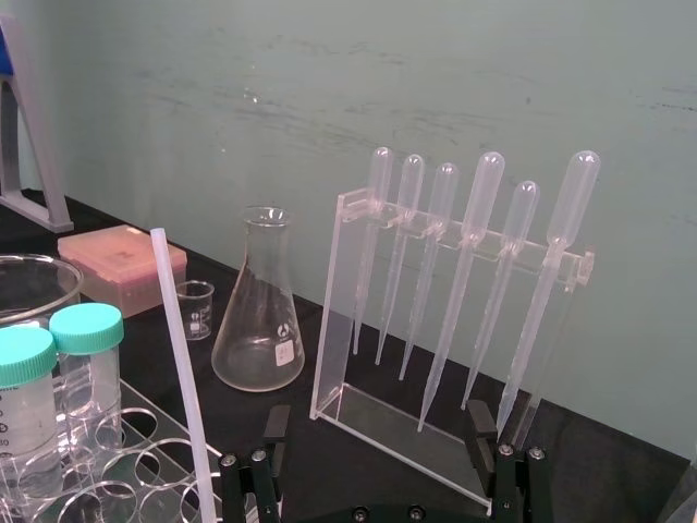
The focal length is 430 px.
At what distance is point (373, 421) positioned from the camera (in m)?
0.353

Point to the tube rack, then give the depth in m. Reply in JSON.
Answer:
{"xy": [143, 459], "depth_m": 0.275}

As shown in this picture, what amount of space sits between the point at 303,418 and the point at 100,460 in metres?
0.147

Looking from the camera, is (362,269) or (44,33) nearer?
(362,269)

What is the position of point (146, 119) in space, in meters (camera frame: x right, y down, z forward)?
(-0.486, -0.351, 1.002)

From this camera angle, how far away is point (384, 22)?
2.125 ft

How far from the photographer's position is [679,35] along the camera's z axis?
0.479 m

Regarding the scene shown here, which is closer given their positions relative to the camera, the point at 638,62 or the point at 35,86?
the point at 638,62

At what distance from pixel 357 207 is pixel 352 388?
0.583ft

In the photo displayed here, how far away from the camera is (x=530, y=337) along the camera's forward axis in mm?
260

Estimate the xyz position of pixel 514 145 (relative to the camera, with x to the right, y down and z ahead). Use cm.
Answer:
(22.8, -17.3, 60.2)

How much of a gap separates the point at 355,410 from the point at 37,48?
1.370 meters

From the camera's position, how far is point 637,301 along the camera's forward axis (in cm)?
57.5

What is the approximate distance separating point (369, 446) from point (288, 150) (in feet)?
2.027

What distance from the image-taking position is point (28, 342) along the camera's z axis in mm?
205

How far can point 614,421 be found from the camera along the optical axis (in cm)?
63.4

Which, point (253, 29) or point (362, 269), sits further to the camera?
point (253, 29)

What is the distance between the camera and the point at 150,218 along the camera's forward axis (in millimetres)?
1108
